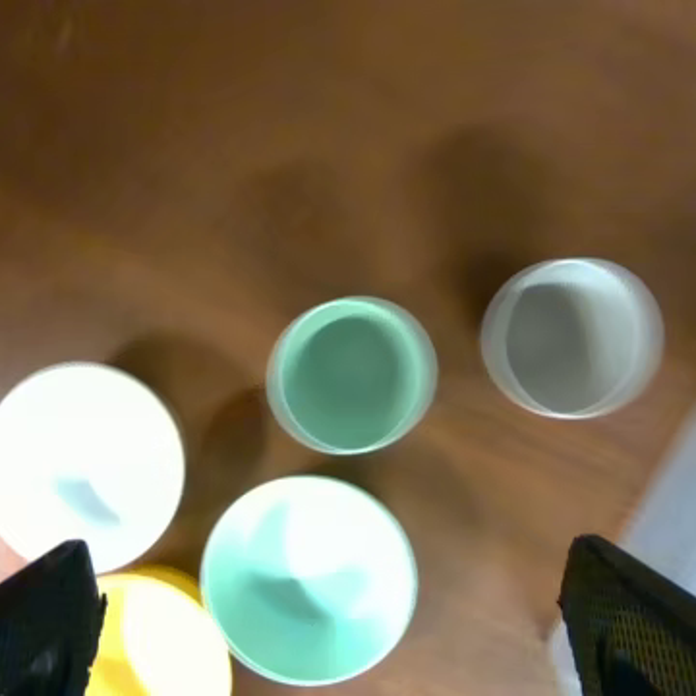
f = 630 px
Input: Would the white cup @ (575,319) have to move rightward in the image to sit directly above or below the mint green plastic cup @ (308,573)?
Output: No
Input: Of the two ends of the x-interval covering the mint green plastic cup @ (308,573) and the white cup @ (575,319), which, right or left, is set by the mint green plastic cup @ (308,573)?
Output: Left
